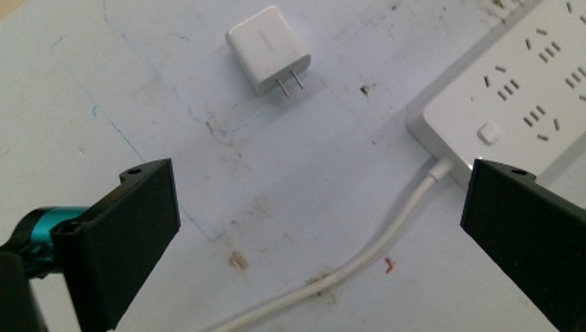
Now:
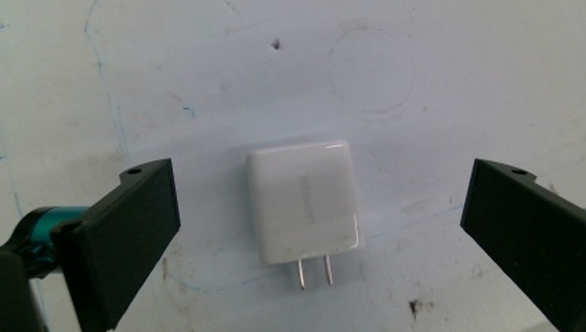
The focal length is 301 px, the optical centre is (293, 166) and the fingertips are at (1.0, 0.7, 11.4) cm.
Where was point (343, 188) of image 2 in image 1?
[284, 28]
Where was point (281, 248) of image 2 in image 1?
[262, 71]
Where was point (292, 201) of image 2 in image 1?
[258, 45]
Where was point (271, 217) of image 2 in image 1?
[251, 58]
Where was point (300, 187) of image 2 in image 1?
[259, 35]
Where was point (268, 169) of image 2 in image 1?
[239, 36]
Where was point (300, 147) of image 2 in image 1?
[251, 17]
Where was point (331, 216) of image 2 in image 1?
[283, 43]
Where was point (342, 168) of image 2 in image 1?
[278, 17]
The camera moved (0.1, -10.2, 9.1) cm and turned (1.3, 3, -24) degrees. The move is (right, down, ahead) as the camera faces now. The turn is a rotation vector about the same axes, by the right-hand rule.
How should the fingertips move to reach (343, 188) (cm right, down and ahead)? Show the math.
In image 1: (284, 28)
Lens distortion: small
Corrected for the turn = (284, 28) rotated by (-1.3, -3, 24) degrees = (324, 41)
Disparity in y = 41 − 188 = -147 px
Pixels from centre = 41 − 166 = -125 px
Depth = (focal length × move down − pixels from centre × move ahead) / disparity = (301 × (-10.2) − (-125) × 9.1) / (-147) = (-3070.2 − (-1137.5)) / (-147) = -1932.7 / (-147) = 13.1 cm
Right of the camera = (x − centre x) × depth / focal length = (343 − 293) × 13.1 / 301 = 2.2 cm
Down from the camera = (y − centre y) × depth / focal length = (188 − 166) × 13.1 / 301 = 1.0 cm
Offset = (right, down, depth) − fingertips = (2.2, 1.0, 13.1) − (1.0, 0.7, 11.4) = (1.2, 0.3, 1.7) cm
If I closed now, would that point be between the fingertips? no
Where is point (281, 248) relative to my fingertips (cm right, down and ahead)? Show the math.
In image 1: (262, 71)
Lens distortion: small
Corrected for the turn = (262, 71) rotated by (-1.3, -3, 24) degrees = (287, 70)
Disparity in y = 70 − 248 = -178 px
Pixels from centre = 70 − 166 = -96 px
Depth = (focal length × move down − pixels from centre × move ahead) / disparity = (301 × (-10.2) − (-96) × 9.1) / (-178) = (-3070.2 − (-873.6)) / (-178) = -2196.6 / (-178) = 12.3 cm
Right of the camera = (x − centre x) × depth / focal length = (281 − 293) × 12.3 / 301 = -0.5 cm
Down from the camera = (y − centre y) × depth / focal length = (248 − 166) × 12.3 / 301 = 3.4 cm
Offset = (right, down, depth) − fingertips = (-0.5, 3.4, 12.3) − (1.0, 0.7, 11.4) = (-1.5, 2.7, 0.9) cm
If I closed now, would that point be between the fingertips? no
